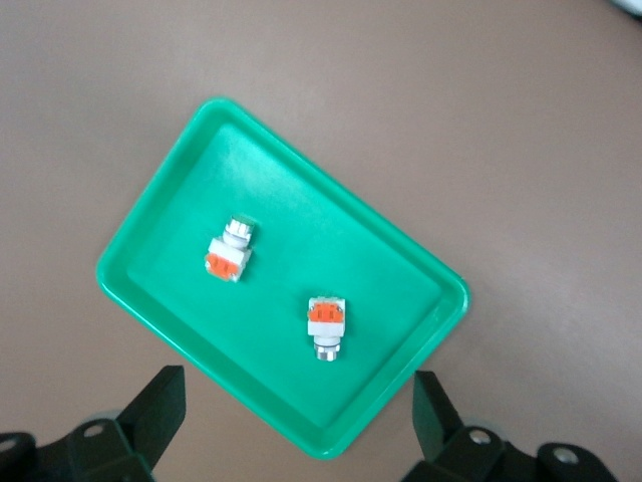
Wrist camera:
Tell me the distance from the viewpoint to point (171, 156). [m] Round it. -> 0.39
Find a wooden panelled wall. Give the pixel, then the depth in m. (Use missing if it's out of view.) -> missing
